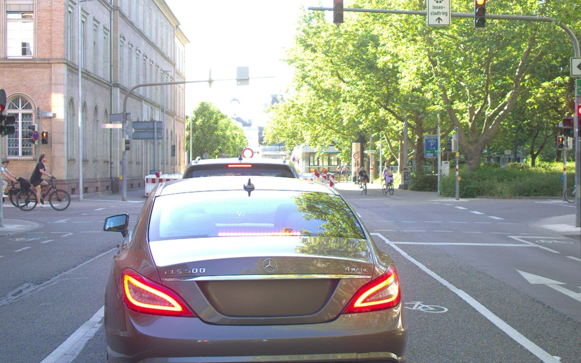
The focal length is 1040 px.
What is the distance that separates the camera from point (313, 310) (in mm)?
5725

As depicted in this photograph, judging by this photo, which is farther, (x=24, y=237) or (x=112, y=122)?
(x=112, y=122)

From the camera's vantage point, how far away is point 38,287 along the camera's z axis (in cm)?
1346

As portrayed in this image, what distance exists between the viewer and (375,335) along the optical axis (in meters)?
5.79

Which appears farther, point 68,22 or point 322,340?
point 68,22

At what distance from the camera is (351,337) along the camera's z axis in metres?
5.67

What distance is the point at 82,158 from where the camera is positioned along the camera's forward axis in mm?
46575

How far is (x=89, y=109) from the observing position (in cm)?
4458

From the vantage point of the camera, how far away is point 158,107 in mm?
69898

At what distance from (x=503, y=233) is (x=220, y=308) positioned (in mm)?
19729

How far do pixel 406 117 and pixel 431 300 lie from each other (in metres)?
59.1

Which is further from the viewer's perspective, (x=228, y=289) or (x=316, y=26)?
(x=316, y=26)

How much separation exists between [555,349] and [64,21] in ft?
125

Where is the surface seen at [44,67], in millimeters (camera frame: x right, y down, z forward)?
(-10447, -4671, 44334)

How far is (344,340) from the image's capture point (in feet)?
18.5

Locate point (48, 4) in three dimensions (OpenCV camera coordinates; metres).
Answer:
(-10.27, -7.35, 44.31)

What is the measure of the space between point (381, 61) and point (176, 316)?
60340 millimetres

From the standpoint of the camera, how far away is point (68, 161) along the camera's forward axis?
4431 cm

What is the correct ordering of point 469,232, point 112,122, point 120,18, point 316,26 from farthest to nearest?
point 316,26 → point 120,18 → point 112,122 → point 469,232

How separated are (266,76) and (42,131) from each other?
1058 cm

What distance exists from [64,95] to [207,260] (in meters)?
39.7

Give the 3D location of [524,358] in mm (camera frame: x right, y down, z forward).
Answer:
(1897, 1439, 8322)

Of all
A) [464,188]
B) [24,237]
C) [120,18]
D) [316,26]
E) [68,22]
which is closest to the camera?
[24,237]
